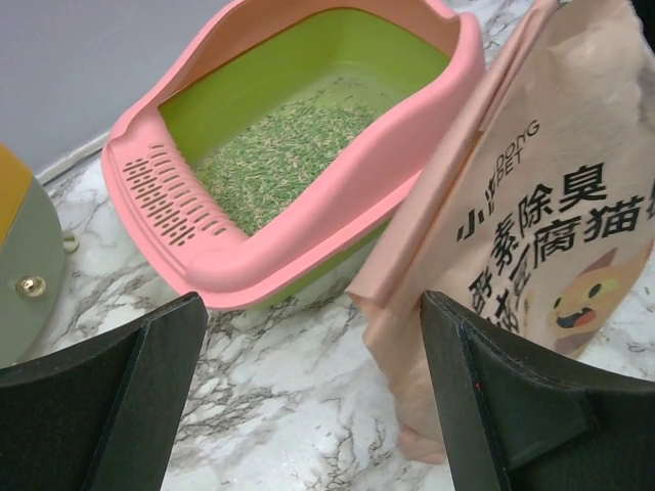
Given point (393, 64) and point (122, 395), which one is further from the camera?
point (393, 64)

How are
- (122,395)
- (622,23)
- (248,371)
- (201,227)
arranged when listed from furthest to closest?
(248,371)
(201,227)
(622,23)
(122,395)

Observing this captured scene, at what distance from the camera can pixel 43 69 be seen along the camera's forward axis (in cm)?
47.6

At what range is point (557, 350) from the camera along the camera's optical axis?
26.9cm

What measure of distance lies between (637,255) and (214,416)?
0.34 metres

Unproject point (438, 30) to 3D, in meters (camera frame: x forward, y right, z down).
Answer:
(0.372, 0.100, -0.206)

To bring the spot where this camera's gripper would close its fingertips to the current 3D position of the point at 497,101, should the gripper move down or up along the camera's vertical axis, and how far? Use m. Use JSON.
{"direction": "up", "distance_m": 0.073}

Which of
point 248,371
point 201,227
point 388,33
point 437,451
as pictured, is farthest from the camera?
point 388,33

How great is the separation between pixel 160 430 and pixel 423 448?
25.3 centimetres

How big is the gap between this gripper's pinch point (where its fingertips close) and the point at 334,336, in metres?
0.23

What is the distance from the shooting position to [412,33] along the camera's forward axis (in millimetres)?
431

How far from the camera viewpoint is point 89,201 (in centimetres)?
50.6

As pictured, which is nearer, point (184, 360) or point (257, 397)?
point (184, 360)

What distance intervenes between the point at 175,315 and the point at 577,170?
183 millimetres

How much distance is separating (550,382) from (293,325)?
33.0 cm

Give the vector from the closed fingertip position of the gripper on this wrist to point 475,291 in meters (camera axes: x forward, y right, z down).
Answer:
(0.027, 0.071, -0.001)

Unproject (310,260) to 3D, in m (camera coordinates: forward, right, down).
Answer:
(0.320, -0.016, 0.007)

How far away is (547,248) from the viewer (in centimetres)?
20.8

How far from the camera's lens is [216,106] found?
48.1 centimetres

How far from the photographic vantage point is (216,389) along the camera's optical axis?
36.7 cm

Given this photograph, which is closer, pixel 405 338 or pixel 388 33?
pixel 405 338

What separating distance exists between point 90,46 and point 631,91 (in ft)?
1.85

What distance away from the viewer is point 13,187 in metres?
0.38

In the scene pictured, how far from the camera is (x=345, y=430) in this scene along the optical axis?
334 millimetres

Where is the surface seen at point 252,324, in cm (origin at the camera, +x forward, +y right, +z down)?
(39.2, -7.7, 7.2)

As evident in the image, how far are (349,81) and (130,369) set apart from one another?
508 millimetres

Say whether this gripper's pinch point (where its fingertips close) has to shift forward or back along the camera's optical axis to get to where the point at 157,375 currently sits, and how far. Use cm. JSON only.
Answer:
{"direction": "back", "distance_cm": 4.2}
